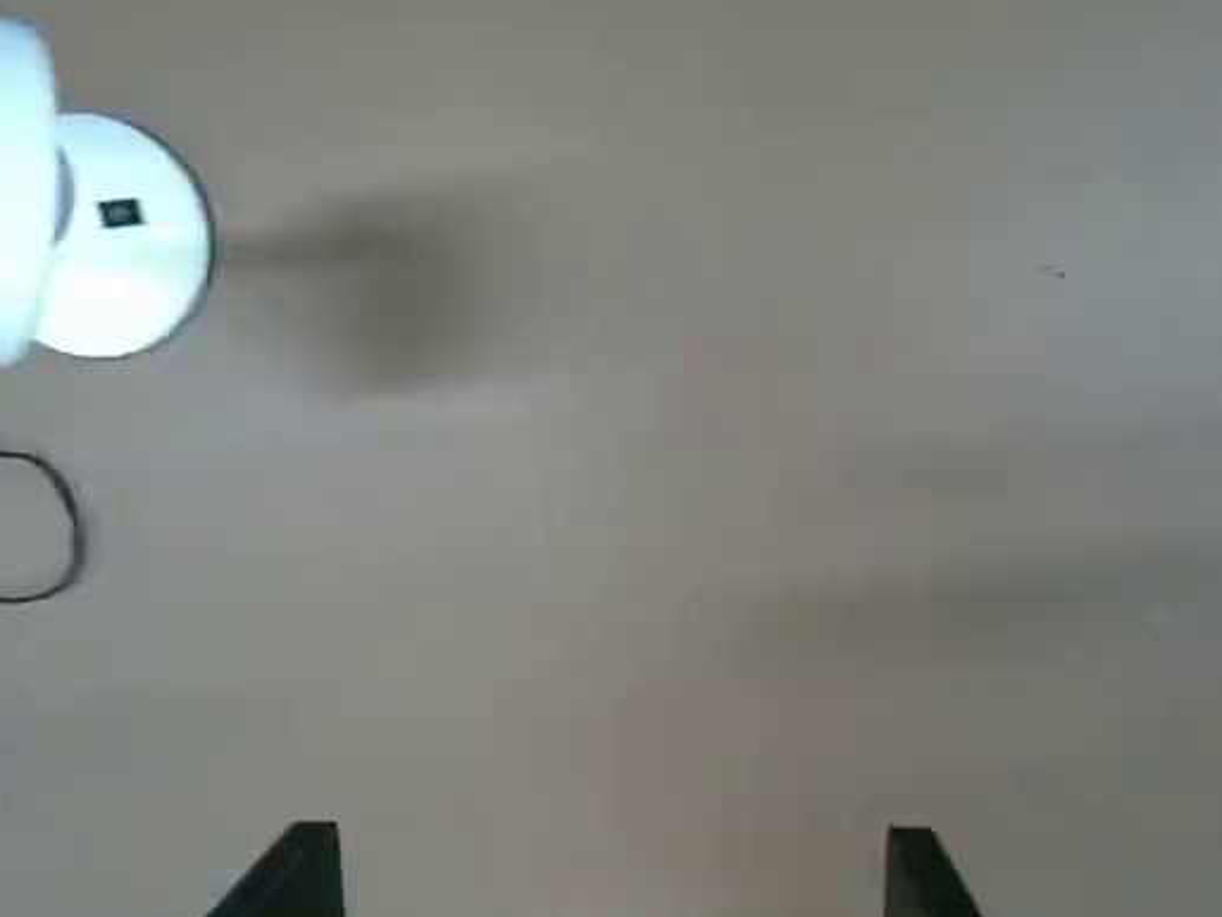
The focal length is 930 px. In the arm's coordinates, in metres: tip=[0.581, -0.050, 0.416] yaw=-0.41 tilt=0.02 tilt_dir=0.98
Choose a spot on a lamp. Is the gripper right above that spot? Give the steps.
Lamp: at (46, 227)
Going straight down, the gripper lands at: (664, 549)
Error right in the image ≈ -0.186 m
Error up in the image ≈ 0.135 m
Image right, in the arm's axes = (cos(yaw), sin(yaw)) = (cos(-0.41), sin(-0.41)) = (0.917, -0.399)
Image up, in the arm's axes = (-sin(yaw), cos(yaw)) = (0.399, 0.917)
Move = error right × image right + error up × image up = -0.186 × (0.917, -0.399) + 0.135 × (0.399, 0.917) = (-0.117, 0.198) m
Target = tip + move = (0.581, -0.050) + (-0.117, 0.198) = (0.464, 0.148) m
Distance to move = √((-0.117)² + 0.198²) = 0.230 m
Lined up (within 0.02 m)? 0.230 ≥ 0.02, so no
